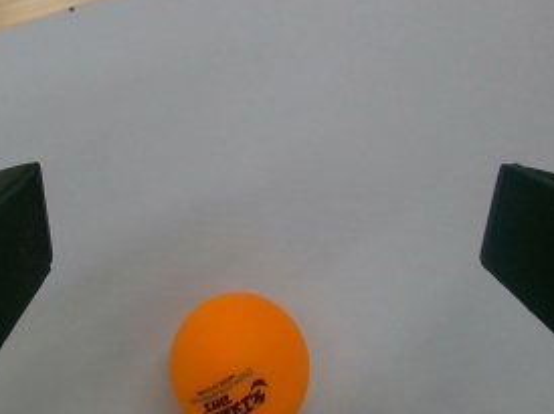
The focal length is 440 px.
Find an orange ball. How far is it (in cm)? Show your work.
Pixel: (239, 354)
Edges: (170, 353), (308, 353)
Size in the image = 308 − 170 = 138 px
Actual size ≈ 3.8 cm
Depth = focal length × actual size ÷ size in the image = 440 × 3.8 ÷ 138 = 12.1 cm
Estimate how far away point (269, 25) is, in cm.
23.7
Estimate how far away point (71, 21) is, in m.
0.221
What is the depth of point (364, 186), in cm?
18.9
